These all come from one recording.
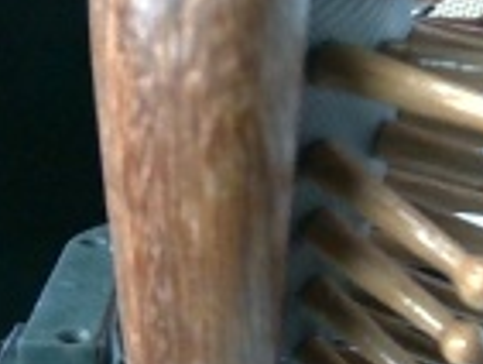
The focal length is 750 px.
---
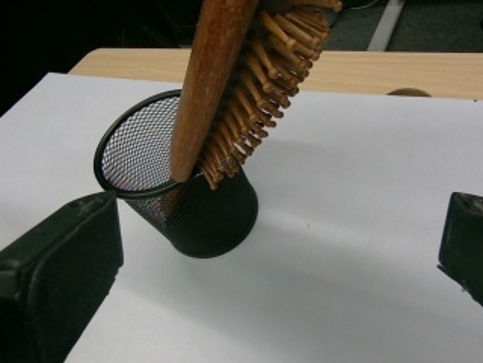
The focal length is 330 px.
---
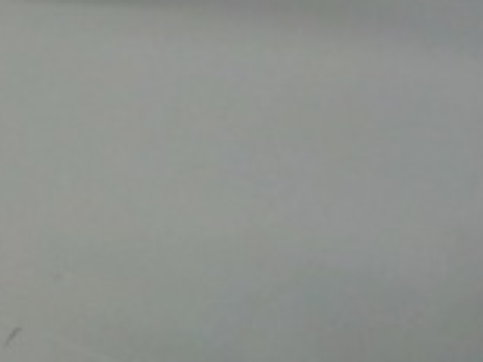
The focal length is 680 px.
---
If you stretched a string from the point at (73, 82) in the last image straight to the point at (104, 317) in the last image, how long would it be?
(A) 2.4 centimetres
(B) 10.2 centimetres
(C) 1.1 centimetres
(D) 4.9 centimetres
(B) 10.2 centimetres
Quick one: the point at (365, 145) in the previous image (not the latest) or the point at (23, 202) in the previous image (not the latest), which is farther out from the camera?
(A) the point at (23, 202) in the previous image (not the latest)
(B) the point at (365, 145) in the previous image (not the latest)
(A) the point at (23, 202) in the previous image (not the latest)
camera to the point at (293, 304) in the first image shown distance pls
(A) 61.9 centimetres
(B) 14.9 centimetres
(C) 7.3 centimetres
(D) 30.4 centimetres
(C) 7.3 centimetres
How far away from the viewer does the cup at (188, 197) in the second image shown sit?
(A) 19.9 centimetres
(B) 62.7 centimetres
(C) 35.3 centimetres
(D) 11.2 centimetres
(A) 19.9 centimetres
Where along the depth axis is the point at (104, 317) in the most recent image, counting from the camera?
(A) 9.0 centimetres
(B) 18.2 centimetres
(B) 18.2 centimetres
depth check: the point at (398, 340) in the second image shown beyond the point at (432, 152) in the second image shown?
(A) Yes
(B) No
(B) No
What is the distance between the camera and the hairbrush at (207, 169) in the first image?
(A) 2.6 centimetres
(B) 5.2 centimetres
(B) 5.2 centimetres
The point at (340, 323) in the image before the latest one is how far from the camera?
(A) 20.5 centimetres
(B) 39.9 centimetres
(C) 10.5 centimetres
(A) 20.5 centimetres
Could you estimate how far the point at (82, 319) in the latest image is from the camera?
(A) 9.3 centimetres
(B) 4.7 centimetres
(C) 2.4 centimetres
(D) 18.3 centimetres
(D) 18.3 centimetres
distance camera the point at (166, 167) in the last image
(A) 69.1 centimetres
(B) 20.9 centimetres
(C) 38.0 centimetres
(B) 20.9 centimetres
